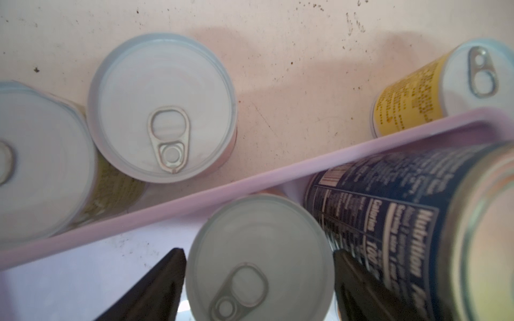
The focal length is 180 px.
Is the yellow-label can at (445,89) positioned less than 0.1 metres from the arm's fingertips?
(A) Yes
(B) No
(B)
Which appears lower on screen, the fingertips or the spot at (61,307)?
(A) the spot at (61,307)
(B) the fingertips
(A)
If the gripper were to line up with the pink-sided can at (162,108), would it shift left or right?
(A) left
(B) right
(A)
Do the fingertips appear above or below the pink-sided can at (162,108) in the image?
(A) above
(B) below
(B)
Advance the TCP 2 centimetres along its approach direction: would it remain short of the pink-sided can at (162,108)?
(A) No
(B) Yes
(B)
